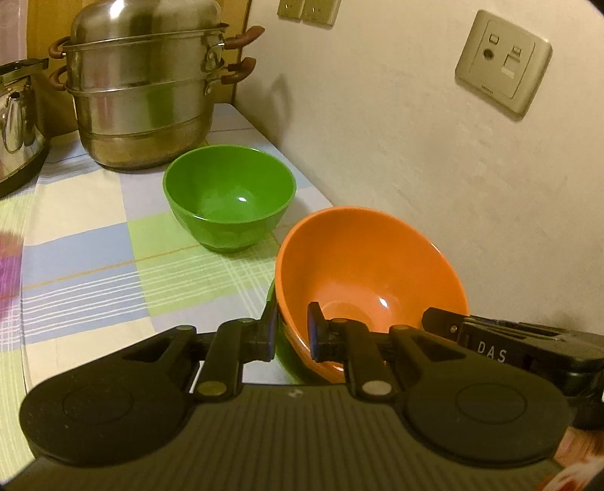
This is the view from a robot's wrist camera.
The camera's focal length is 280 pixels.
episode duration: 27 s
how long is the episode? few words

27 seconds

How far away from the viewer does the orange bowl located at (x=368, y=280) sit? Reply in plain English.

Approximately 24.0 cm.

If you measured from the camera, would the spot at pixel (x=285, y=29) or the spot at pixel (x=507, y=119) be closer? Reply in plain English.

Pretty sure it's the spot at pixel (x=507, y=119).

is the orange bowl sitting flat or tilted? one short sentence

The orange bowl is tilted on its side.

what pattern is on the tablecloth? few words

Multicolored plaid checks with stripes

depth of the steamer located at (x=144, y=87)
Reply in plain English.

The steamer located at (x=144, y=87) sits about 30.3 cm away.

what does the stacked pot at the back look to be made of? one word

Metal

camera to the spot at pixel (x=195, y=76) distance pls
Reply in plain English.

It's roughly 34.2 cm from the lens.

